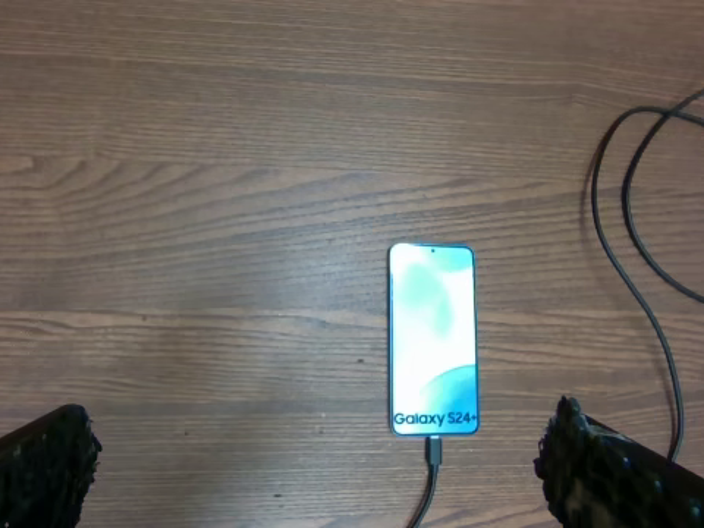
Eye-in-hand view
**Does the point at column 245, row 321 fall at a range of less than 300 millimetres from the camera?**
no

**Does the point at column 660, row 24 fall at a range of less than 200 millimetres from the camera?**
no

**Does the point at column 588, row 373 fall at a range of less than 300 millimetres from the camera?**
no

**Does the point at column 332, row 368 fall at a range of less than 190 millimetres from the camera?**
no

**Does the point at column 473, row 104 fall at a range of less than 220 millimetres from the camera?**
no

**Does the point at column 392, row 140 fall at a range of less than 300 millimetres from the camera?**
no

